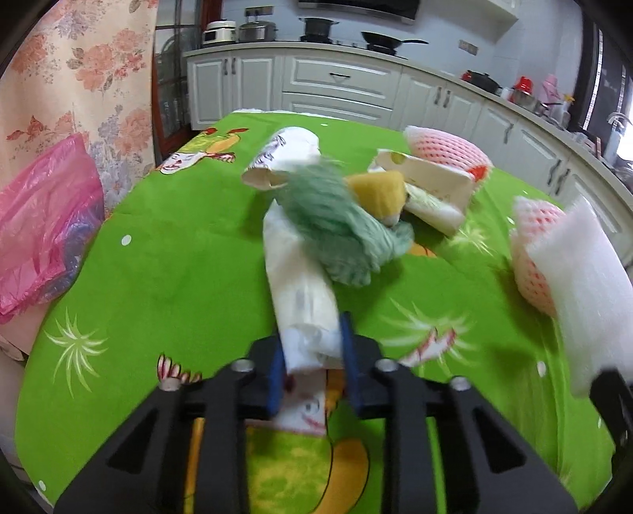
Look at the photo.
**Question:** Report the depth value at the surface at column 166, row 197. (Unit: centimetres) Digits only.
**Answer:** 19.3

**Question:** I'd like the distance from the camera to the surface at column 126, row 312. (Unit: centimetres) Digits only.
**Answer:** 12.0

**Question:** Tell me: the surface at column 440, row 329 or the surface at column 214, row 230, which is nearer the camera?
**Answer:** surface at column 440, row 329

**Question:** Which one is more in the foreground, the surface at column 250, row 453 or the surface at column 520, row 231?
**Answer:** surface at column 250, row 453

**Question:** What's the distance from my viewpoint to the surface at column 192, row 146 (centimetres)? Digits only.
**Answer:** 26.9

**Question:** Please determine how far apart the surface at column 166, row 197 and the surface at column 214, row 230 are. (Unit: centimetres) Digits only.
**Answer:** 7.8

